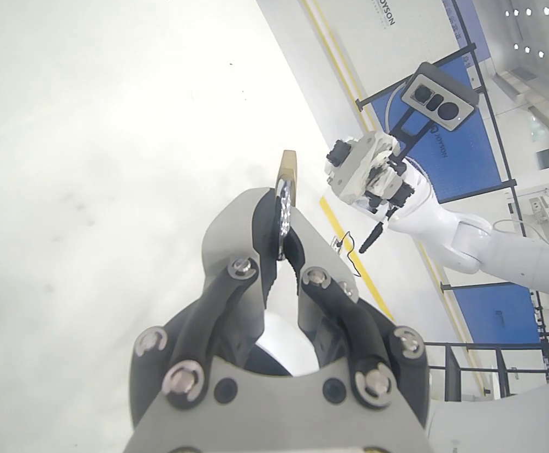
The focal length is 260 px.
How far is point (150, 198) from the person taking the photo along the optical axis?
0.991 feet

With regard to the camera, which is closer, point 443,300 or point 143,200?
point 143,200

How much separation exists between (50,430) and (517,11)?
5848mm

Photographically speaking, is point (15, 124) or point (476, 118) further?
point (476, 118)

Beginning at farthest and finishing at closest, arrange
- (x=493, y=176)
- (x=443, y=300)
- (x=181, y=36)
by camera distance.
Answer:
1. (x=443, y=300)
2. (x=493, y=176)
3. (x=181, y=36)

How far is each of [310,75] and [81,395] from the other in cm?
257.7

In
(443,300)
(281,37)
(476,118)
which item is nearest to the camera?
(281,37)

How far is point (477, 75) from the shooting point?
2223 millimetres

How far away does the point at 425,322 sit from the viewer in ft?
9.97

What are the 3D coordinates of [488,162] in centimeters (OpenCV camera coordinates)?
(235.0, -69.2, 266.5)

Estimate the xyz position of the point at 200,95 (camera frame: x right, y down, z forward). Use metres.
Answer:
(-0.112, -0.197, 0.385)

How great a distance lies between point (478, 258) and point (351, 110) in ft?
9.21

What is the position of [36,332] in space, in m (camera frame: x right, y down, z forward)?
(-0.193, 0.086, 0.211)

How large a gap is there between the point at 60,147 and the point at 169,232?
0.13 meters

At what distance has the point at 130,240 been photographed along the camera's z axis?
10.95 inches

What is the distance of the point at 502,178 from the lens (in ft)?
8.83

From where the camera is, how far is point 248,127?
17.95 inches

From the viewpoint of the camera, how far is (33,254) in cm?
21.7

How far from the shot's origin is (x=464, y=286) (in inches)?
148.52

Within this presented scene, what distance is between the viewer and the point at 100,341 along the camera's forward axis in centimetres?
24.5

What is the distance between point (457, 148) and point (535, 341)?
3.49m

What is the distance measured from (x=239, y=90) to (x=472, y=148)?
3172mm

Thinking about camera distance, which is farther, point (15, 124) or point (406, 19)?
point (406, 19)
